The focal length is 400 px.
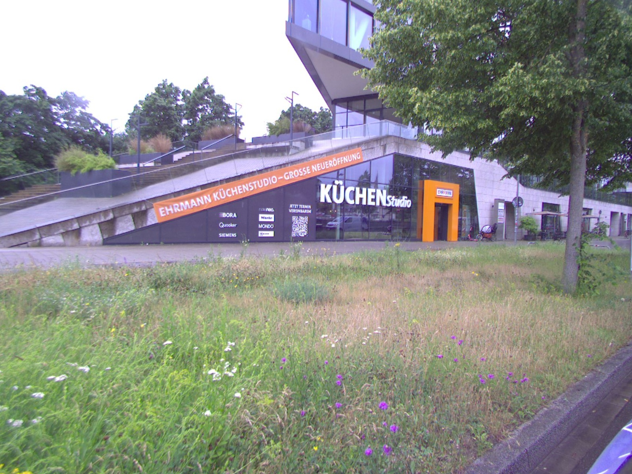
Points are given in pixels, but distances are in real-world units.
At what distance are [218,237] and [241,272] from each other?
34.5ft

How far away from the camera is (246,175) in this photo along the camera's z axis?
18.5 meters

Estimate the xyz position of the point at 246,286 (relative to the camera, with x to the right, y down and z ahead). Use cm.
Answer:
(-113, 78, 653)

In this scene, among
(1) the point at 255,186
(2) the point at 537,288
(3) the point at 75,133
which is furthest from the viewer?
(3) the point at 75,133

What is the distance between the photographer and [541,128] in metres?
7.75

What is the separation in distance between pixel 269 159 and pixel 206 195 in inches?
208

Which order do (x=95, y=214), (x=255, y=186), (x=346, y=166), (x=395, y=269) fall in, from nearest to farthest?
(x=395, y=269)
(x=95, y=214)
(x=255, y=186)
(x=346, y=166)

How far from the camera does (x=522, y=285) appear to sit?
8161 millimetres

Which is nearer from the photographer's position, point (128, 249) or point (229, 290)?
point (229, 290)

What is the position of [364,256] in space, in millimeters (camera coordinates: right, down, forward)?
(1406, 559, 11648)

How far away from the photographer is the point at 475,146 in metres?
9.98

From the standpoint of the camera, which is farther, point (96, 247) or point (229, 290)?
point (96, 247)

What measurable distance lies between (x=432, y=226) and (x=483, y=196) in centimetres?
813

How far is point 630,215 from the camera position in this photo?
66.5 metres

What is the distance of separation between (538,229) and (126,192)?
34035 millimetres

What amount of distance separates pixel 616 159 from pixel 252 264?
16.2m

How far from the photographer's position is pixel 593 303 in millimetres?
6237

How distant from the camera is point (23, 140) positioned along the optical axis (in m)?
35.6

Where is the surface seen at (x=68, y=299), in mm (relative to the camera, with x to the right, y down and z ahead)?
(-2664, 646, 4305)

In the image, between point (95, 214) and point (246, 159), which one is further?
point (246, 159)

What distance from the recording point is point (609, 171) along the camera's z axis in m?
15.9

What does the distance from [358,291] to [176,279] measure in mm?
3053

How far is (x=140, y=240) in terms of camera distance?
15861mm
